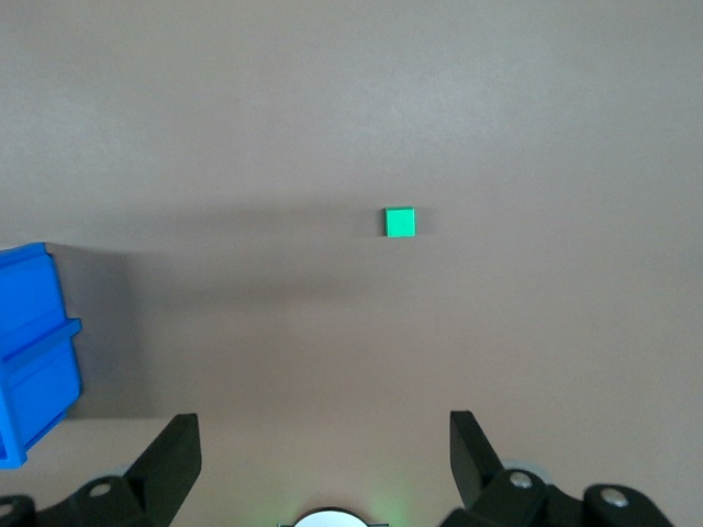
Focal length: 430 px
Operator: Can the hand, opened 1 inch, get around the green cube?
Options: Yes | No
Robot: No
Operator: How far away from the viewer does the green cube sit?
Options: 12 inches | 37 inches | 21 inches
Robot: 21 inches
